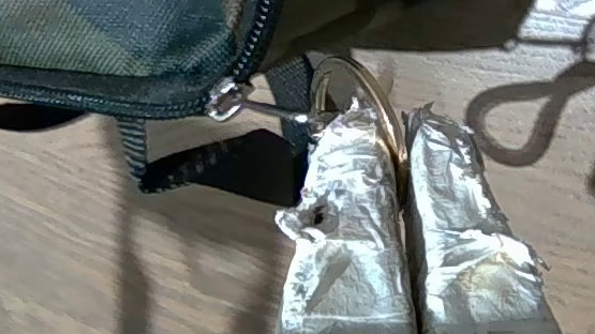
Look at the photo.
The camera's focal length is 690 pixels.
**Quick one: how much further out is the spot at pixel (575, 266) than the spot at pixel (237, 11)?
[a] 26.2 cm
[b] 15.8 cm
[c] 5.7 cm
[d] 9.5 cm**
[b]

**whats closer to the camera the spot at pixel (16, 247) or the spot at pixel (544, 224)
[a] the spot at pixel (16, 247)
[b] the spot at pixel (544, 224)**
[b]

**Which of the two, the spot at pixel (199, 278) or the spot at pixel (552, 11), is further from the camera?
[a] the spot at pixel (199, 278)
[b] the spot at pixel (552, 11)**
[a]

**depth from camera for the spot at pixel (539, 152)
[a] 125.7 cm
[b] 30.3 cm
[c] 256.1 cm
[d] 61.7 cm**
[b]

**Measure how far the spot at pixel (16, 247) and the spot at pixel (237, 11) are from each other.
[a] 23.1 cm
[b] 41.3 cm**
[b]

